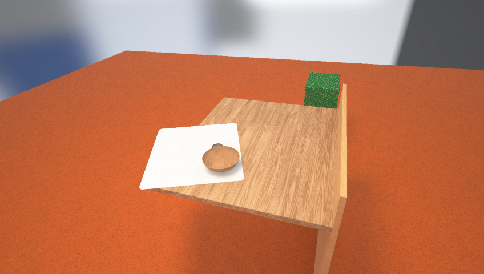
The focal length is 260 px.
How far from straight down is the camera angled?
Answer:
57°
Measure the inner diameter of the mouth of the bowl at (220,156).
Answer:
16.1 centimeters
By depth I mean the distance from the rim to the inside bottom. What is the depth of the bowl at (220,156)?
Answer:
5.0 centimeters
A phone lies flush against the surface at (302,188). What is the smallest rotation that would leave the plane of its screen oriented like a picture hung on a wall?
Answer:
90°
